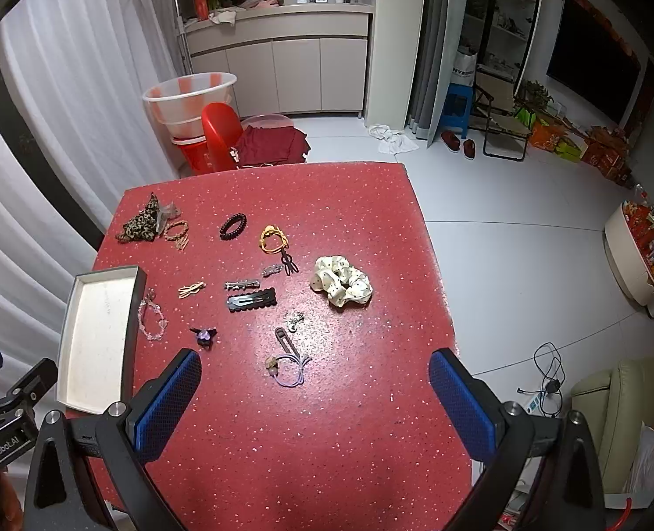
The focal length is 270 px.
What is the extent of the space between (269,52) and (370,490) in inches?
75.92

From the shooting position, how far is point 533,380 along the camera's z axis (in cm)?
84.4

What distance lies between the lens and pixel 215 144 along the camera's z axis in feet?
2.765

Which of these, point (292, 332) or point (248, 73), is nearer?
point (292, 332)

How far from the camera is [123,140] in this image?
73.6cm

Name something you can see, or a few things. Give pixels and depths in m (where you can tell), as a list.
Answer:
- leopard scrunchie (141, 225): 0.483 m
- white dotted scrunchie (342, 280): 0.424 m
- cable (549, 369)
- purple hair tie (288, 365)

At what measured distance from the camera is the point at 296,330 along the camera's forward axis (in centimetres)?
40.8

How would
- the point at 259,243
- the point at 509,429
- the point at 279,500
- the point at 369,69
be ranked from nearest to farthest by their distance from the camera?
the point at 509,429 → the point at 279,500 → the point at 259,243 → the point at 369,69

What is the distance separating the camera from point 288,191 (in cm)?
56.6

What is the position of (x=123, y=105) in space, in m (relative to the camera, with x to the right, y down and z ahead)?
(-0.776, -0.634, 0.680)

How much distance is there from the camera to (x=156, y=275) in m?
0.455

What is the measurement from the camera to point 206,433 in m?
0.318

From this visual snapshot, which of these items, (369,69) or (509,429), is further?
(369,69)

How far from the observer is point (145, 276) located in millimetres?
446

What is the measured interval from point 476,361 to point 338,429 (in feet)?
2.743

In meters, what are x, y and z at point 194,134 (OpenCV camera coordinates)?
(-0.632, -0.641, 1.086)

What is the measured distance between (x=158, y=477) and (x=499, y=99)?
2646 mm

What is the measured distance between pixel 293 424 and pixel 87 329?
0.464 metres
